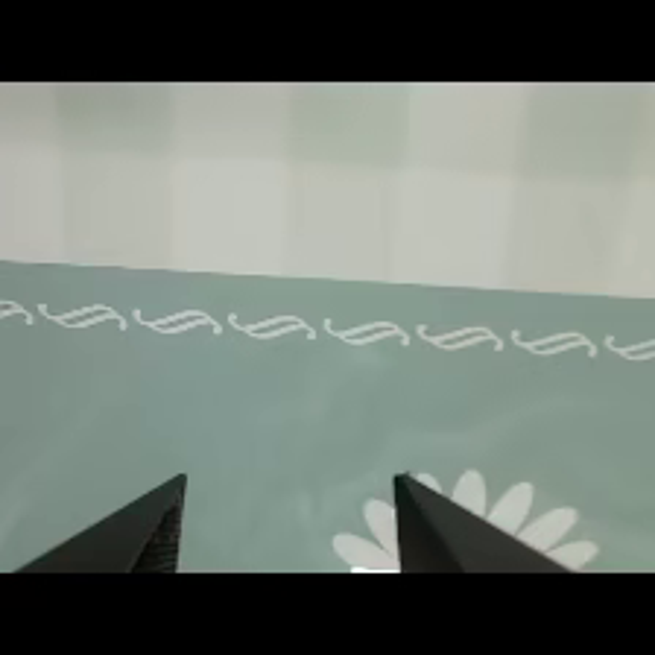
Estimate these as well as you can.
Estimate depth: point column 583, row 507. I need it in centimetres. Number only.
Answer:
27
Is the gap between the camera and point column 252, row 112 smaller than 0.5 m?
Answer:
yep
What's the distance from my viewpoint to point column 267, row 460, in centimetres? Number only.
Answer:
27
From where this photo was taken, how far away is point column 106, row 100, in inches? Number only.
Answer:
9
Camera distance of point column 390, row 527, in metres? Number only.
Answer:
0.28
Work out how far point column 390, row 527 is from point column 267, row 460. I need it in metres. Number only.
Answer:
0.06
